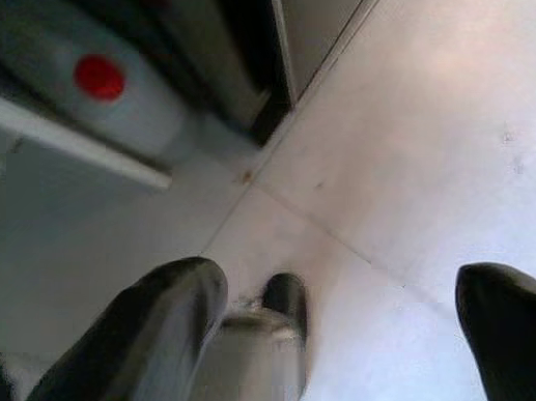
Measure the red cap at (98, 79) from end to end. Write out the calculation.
Actual size ≈ 4.1 cm
Endpoints: (86, 92), (114, 64)
Size in the image = sqrt((114 - 86)^2 + (92 - 64)^2) = 40 px
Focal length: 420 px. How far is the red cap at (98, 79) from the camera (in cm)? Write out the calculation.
Depth = focal length * actual size / size in the image = 420 * 4.1 / 40 = 43.0 cm
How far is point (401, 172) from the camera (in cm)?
61.0
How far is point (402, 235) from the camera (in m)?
0.61
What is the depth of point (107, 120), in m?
0.46
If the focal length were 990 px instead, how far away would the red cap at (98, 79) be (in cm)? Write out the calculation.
Depth = focal length * actual size / size in the image = 990 * 4.1 / 40 = 101.5 cm
